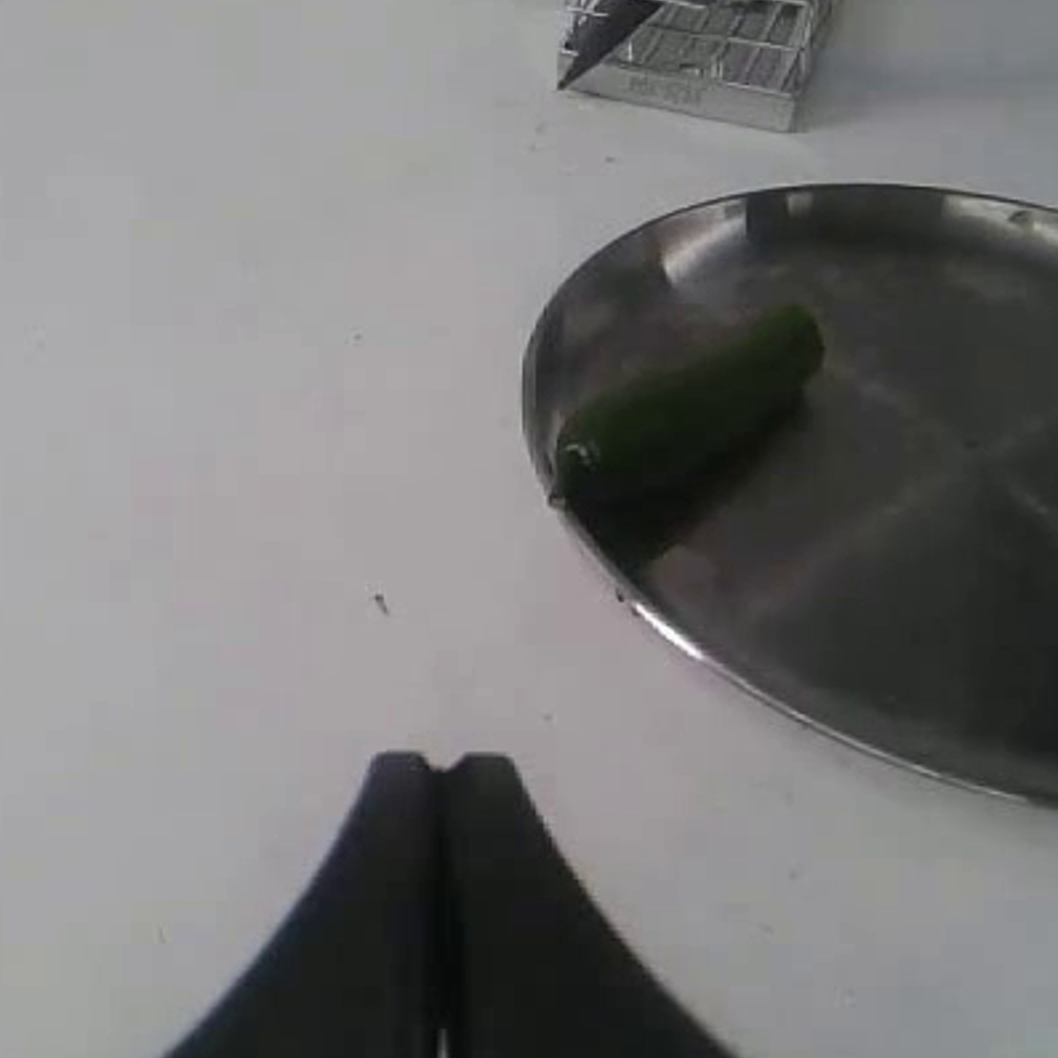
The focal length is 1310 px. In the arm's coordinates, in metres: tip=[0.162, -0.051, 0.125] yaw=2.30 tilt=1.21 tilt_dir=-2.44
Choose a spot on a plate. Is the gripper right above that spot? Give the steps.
Plate: at (963, 600)
Spot straight below the gripper: below the image
Error right in the image ≈ 0.140 m
Error up in the image ≈ 0.159 m
Image right, in the arm's axes = (cos(yaw), sin(yaw)) = (cos(2.30), sin(2.30)) = (-0.666, 0.746)
Image up, in the arm's axes = (-sin(yaw), cos(yaw)) = (-0.746, -0.666)
Move = error right × image right + error up × image up = 0.140 × (-0.666, 0.746) + 0.159 × (-0.746, -0.666) = (-0.212, -0.001) m
Target = tip + move = (0.162, -0.051) + (-0.212, -0.001) = (-0.050, -0.052) m
Distance to move = √((-0.212)² + (-0.001)²) = 0.212 m
Lined up (within 0.02 m)? 0.212 ≥ 0.02, so no
